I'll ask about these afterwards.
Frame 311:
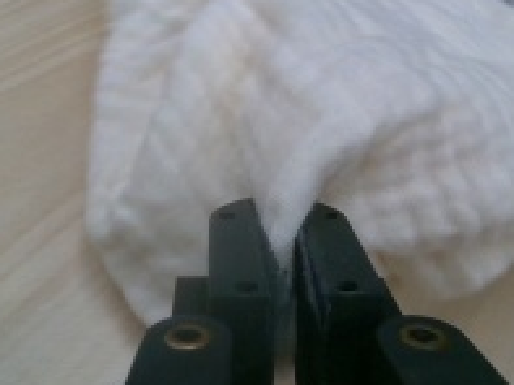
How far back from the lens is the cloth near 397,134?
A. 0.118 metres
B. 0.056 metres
A.

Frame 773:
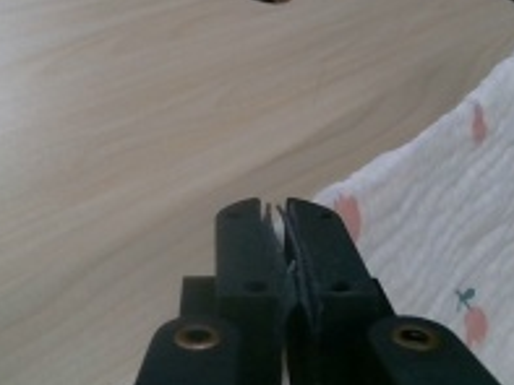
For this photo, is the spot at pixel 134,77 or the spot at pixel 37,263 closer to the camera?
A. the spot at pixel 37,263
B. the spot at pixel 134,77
A.

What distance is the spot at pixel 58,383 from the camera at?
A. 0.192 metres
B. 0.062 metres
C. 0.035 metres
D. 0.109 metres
A.

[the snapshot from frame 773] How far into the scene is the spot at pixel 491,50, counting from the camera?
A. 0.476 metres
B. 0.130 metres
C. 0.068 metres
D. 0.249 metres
A.

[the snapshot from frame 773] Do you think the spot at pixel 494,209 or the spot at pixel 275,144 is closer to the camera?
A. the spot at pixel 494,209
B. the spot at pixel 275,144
A.

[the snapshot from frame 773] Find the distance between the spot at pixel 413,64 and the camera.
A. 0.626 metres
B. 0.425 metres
B.

